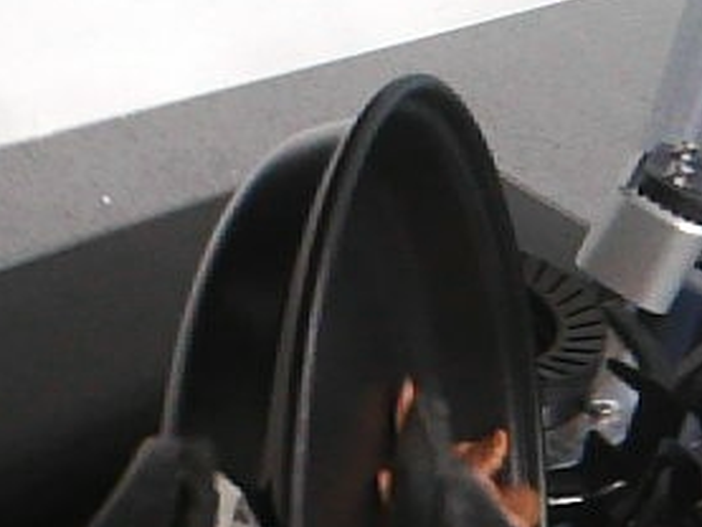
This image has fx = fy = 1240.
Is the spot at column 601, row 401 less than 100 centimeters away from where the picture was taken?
Yes.
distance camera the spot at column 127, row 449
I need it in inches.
Around 18.7 inches.
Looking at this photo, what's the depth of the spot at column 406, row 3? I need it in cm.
Around 81.3 centimeters.
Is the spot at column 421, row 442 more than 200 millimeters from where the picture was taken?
No.
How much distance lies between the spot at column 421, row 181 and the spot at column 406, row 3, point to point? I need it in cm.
Around 57.8 centimeters.
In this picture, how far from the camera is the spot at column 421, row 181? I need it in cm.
Around 25.6 centimeters.
